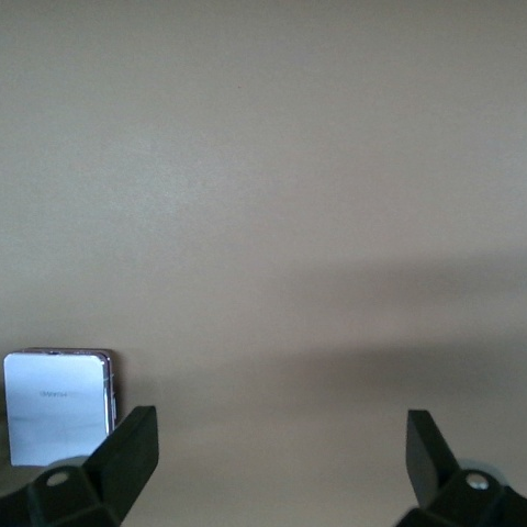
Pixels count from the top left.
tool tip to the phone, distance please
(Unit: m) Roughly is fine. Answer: ~0.22 meters.
